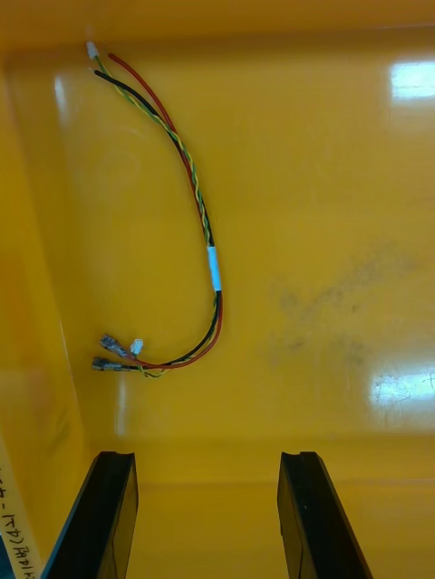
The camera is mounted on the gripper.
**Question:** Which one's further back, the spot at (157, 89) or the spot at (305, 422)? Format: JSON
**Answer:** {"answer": "spot at (305, 422)"}

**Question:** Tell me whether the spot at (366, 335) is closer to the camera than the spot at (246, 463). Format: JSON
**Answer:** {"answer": true}

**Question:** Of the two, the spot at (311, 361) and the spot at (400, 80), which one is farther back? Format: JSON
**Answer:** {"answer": "spot at (311, 361)"}

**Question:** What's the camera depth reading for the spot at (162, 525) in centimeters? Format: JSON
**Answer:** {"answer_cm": 22.9}

